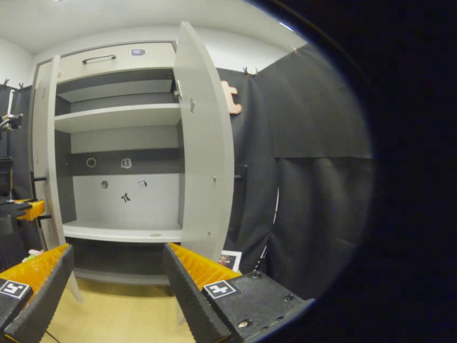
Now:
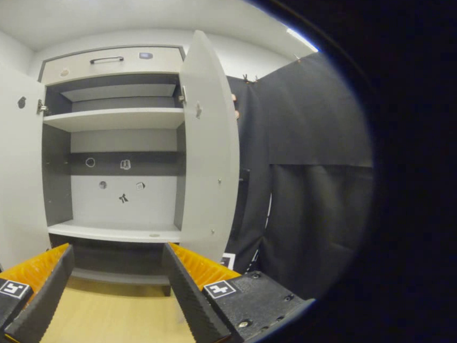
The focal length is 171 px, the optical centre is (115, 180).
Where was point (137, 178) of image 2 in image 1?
[139, 176]
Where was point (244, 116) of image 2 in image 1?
[247, 109]
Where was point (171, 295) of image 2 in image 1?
[173, 295]
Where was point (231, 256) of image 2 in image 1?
[237, 254]
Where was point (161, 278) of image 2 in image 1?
[162, 278]
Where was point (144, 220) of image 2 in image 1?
[147, 219]
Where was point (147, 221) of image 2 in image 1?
[150, 220]
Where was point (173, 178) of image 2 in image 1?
[175, 176]
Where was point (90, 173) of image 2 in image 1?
[92, 173]
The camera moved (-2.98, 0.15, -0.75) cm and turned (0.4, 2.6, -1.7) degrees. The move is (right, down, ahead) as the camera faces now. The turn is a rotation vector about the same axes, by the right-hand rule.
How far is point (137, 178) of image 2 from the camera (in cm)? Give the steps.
Same point in image 1: (139, 176)
Lens distortion: small
Without the rotation = (139, 176) rotated by (-0.4, -2.6, 1.7) degrees = (131, 178)
Disparity in x = 131 - 137 = -6 px, too small to triangulate
Depth ≈ 78.4 cm
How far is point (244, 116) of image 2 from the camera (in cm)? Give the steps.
Same point in image 1: (247, 109)
Lens distortion: too large to triangulate
Depth ≈ 82.6 cm
